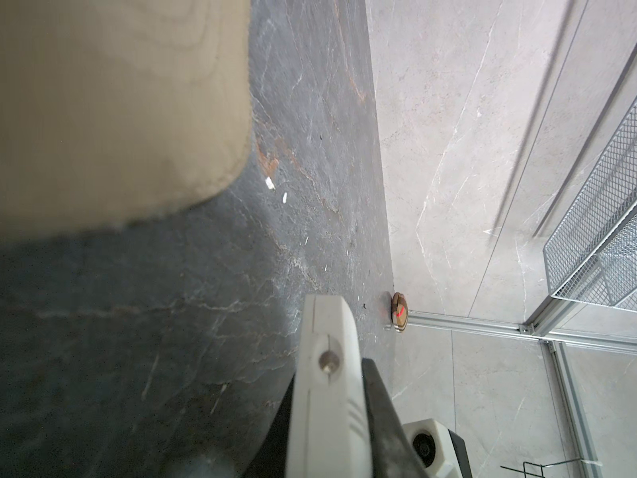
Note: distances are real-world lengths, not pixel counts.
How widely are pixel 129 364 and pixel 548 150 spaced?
51.6 cm

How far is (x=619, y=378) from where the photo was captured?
692mm

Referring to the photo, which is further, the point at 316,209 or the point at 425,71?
the point at 425,71

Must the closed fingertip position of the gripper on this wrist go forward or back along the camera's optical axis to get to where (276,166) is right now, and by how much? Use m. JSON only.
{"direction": "forward", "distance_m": 0.025}

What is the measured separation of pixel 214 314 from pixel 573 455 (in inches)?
39.66

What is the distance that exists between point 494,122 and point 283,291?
0.398m

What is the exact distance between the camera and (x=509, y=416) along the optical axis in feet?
2.391

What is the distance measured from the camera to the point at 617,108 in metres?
0.304

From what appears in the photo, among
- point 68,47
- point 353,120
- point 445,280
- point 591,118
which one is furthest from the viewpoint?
point 445,280

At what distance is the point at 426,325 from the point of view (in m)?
0.909

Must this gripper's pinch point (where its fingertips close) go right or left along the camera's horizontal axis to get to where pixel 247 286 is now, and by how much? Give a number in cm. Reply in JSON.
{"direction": "left", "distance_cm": 3.3}

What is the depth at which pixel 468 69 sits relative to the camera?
0.318 metres

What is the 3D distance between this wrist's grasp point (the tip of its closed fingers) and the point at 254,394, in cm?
3.8

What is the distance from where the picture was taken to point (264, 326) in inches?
4.63

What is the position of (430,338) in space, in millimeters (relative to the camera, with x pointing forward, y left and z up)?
(891, -382, -312)

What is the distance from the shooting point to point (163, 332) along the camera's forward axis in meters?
0.073

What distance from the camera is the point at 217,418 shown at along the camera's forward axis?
94 mm

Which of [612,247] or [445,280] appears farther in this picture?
[445,280]

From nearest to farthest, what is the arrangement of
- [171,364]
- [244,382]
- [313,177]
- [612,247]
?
[171,364], [244,382], [313,177], [612,247]

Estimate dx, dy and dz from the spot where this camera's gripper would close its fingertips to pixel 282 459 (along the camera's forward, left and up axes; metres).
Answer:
(-0.034, 0.014, 0.001)

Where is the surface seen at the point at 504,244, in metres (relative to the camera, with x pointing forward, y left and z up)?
(0.548, -0.403, -0.010)

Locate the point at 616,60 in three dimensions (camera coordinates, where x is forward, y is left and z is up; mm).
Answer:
(272, -342, 190)

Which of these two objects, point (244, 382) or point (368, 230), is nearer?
point (244, 382)

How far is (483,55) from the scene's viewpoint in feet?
0.996

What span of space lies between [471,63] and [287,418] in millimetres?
401

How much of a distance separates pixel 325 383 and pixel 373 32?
372 mm

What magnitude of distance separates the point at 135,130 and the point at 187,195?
2.0 cm
